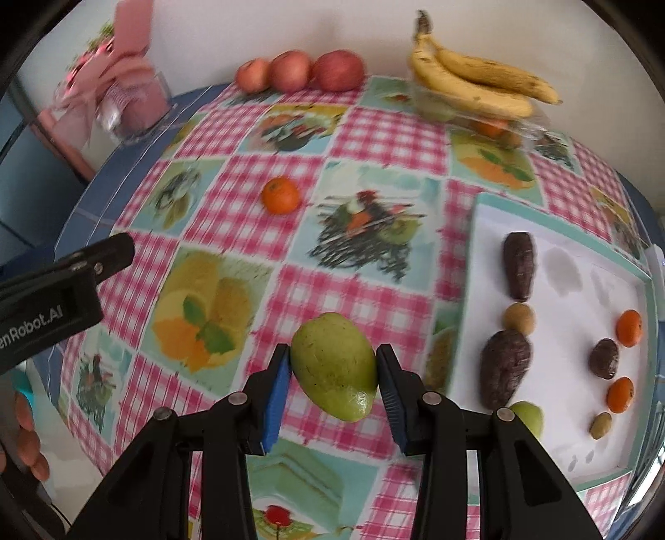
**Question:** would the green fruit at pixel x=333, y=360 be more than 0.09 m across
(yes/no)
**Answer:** no

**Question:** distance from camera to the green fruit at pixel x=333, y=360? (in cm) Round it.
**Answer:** 10

